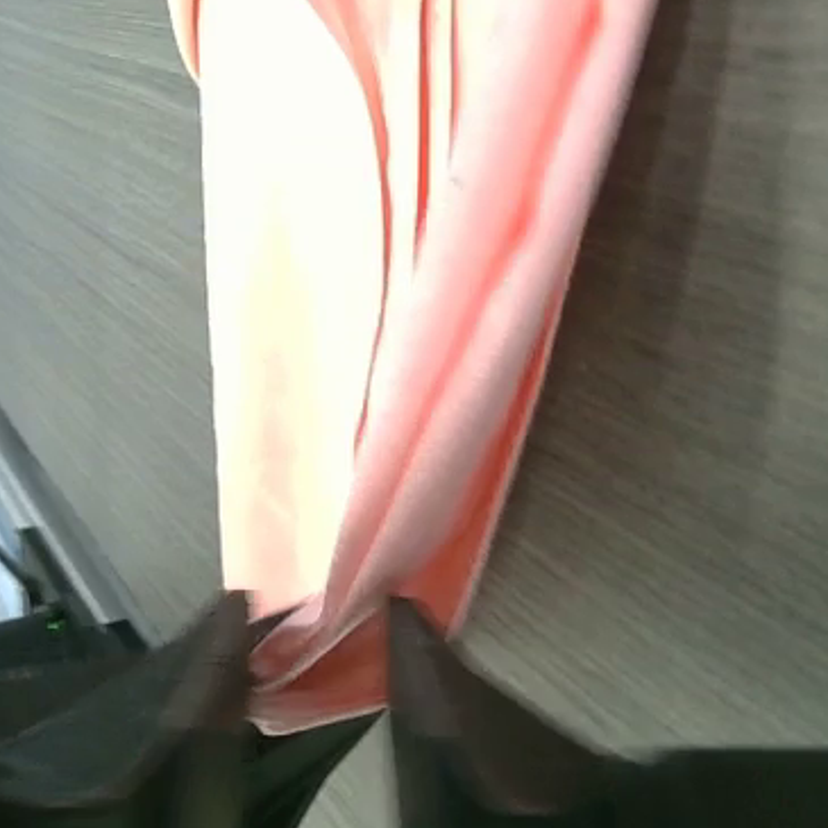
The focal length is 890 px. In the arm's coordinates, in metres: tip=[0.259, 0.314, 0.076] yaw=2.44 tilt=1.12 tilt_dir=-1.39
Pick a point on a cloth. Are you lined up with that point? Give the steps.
Cloth: pixel (409, 121)
Where the gripper would land, going straight down: (377, 599)
Error right in the picture ≈ -0.041 m, ignoring height (the point only appears right of the landing spot because of the viewpoint)
Error up in the picture ≈ 0.086 m
Picture right, in the arm's axes = (cos(yaw), sin(yaw)) = (cos(2.44), sin(2.44)) = (-0.764, 0.645)
Picture up, in the arm's axes = (-sin(yaw), cos(yaw)) = (-0.645, -0.764)
Move = error right × picture right + error up × picture up = -0.041 × (-0.764, 0.645) + 0.086 × (-0.645, -0.764) = (-0.024, -0.092) m
Target = tip + move = (0.259, 0.314) + (-0.024, -0.092) = (0.235, 0.222) m
Length of the move = √((-0.024)² + (-0.092)²) = 0.095 m
Lined up (within 0.02 m)? 0.095 ≥ 0.02, so no
